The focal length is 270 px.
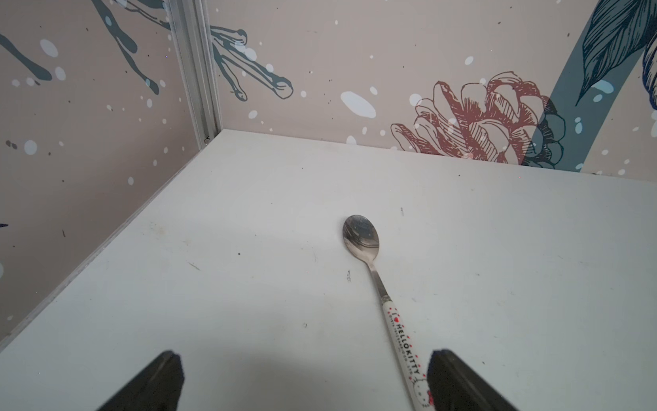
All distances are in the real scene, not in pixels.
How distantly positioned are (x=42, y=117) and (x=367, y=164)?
373mm

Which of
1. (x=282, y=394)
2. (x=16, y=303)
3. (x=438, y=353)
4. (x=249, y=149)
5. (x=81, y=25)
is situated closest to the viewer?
(x=438, y=353)

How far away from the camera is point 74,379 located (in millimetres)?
163

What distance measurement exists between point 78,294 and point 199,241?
10.3cm

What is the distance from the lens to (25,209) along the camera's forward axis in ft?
0.740

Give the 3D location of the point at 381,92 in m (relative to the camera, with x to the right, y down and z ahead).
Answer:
(0.084, -0.173, 0.446)

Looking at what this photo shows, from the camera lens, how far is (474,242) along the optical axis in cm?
29.8

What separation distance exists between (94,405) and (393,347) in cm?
20.2

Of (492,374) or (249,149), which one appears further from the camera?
(249,149)

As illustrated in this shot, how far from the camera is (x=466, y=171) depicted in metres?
0.412

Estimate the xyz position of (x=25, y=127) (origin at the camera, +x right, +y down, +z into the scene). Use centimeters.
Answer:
(-27.7, -6.7, 22.0)

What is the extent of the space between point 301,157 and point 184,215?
0.609 ft

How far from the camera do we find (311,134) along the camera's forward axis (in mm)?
490

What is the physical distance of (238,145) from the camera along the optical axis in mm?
421

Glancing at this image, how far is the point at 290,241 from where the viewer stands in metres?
0.275

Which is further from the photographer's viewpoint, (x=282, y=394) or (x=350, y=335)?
(x=350, y=335)

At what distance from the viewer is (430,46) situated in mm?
409

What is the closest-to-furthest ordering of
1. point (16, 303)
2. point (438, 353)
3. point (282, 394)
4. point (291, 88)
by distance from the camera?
1. point (438, 353)
2. point (282, 394)
3. point (16, 303)
4. point (291, 88)

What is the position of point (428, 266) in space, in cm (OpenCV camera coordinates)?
(9.6, 5.5, 26.8)

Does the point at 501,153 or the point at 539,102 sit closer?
the point at 539,102

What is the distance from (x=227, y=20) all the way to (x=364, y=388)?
0.489 metres

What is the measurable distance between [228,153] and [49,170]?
205 millimetres

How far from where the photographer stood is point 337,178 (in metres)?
0.372
